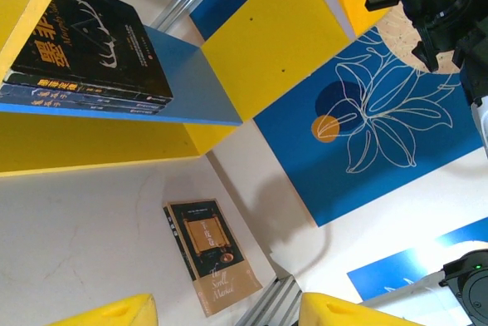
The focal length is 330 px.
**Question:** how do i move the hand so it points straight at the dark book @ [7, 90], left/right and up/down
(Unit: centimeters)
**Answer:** 18.4 cm to the left and 2.8 cm up.

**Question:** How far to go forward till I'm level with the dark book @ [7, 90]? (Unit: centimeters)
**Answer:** 21.0 cm.

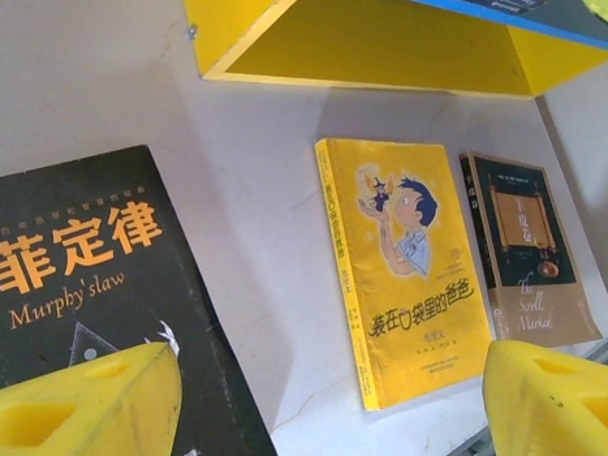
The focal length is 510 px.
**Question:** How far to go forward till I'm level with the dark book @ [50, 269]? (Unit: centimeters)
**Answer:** 14.5 cm.

